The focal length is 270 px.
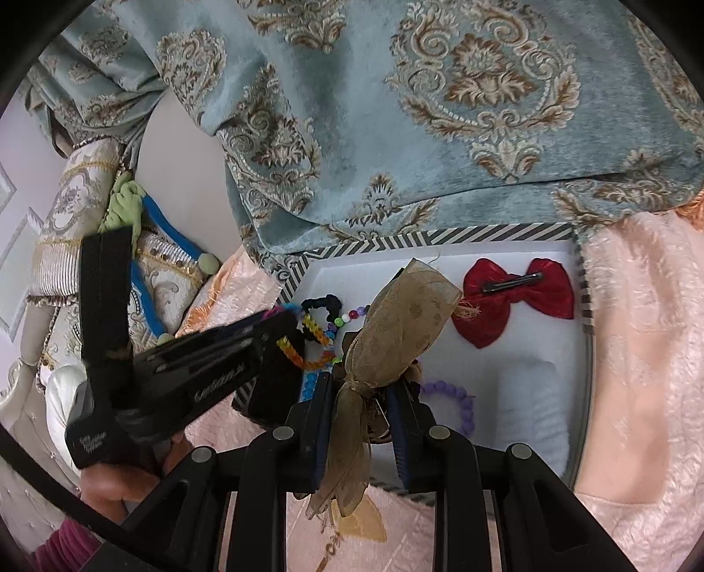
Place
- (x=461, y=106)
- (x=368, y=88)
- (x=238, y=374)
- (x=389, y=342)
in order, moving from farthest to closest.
(x=368, y=88)
(x=461, y=106)
(x=238, y=374)
(x=389, y=342)

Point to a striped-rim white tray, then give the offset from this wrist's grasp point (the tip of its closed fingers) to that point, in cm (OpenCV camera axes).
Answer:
(484, 233), offset (11.9, -10.9, 9.4)

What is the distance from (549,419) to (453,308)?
0.104 metres

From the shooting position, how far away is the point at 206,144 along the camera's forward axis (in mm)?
412

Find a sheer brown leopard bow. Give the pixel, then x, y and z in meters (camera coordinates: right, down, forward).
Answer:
(401, 321), at (0.017, 0.003, 0.098)

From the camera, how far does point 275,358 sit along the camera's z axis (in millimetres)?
289

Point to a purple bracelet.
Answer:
[453, 403]

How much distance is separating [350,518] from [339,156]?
1.332ft

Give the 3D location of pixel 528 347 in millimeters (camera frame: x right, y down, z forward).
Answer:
(134, 27, 178)

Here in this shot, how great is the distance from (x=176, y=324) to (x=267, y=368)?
22.50 inches

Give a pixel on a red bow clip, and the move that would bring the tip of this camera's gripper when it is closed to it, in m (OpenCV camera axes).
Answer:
(519,293), offset (0.133, -0.052, 0.063)

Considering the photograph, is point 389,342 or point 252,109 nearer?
point 389,342

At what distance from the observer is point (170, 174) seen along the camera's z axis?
51.5cm

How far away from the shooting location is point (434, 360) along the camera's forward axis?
219mm

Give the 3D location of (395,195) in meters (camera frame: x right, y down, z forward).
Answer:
(0.051, -0.146, 0.314)

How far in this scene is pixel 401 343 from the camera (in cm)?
9.8

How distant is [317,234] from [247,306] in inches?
7.02

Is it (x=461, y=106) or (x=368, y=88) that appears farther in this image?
(x=368, y=88)

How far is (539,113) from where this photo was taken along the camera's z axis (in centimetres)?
16.8

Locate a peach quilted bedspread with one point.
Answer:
(638, 352)

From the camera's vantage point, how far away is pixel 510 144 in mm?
209

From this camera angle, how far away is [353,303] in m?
0.308
